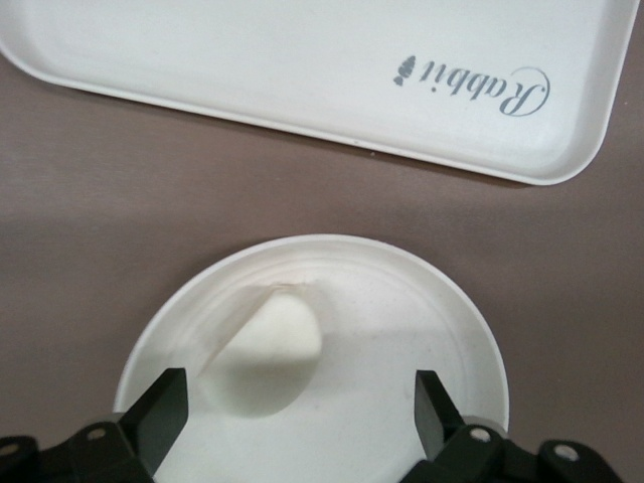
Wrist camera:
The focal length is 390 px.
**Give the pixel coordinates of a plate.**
(458, 320)

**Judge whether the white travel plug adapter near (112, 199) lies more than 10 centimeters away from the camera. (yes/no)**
not in this picture

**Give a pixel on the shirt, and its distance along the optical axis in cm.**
not found

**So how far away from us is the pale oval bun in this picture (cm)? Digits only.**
18.7

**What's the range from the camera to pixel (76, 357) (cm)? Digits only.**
20.3

